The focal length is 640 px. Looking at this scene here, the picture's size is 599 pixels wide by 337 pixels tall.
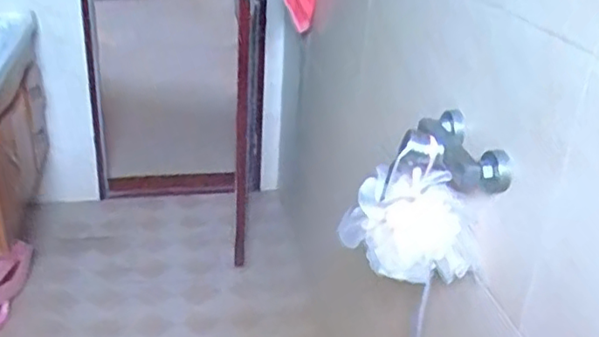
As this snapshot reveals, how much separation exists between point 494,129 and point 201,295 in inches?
53.41

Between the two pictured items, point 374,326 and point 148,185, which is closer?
point 374,326

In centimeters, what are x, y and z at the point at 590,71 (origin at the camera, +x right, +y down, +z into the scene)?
(33.8, -11.3, 74.1)

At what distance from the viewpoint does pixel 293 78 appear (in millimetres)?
2774

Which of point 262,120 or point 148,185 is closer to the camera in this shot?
point 148,185

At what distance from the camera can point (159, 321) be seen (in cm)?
198.2

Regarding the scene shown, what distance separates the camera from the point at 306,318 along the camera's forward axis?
2.00 meters

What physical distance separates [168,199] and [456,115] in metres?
1.64

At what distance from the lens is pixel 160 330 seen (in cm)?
194.9

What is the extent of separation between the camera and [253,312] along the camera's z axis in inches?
79.86

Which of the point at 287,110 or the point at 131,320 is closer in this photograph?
the point at 131,320

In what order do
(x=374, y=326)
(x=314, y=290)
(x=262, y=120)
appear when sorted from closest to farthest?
(x=374, y=326), (x=314, y=290), (x=262, y=120)

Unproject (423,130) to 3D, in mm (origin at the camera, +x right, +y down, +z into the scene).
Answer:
(190, -58, 977)

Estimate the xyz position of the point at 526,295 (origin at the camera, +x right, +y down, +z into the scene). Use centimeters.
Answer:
(31.8, 17.7, 89.1)

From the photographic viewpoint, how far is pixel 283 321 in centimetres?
199.7

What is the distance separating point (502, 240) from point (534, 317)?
0.387 ft

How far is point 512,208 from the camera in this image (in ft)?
3.01

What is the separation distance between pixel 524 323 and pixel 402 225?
221 millimetres

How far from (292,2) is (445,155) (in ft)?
4.92

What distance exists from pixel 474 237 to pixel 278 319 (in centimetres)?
114.5

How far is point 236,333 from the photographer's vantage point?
194.3 cm

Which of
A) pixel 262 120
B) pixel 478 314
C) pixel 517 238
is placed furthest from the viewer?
pixel 262 120

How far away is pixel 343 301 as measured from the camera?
2021mm
